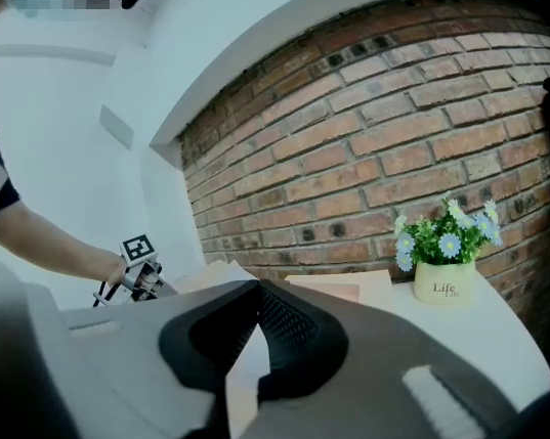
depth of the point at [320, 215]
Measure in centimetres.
Roughly 38.2 centimetres from the viewpoint.
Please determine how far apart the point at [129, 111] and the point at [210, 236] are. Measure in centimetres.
About 71.9 centimetres apart.
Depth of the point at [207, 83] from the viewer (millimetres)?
Approximately 343 millimetres.
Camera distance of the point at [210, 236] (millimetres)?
Depth: 615 millimetres.
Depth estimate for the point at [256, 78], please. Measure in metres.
It's about 0.373 metres away.
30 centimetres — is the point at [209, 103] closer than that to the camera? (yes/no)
No.
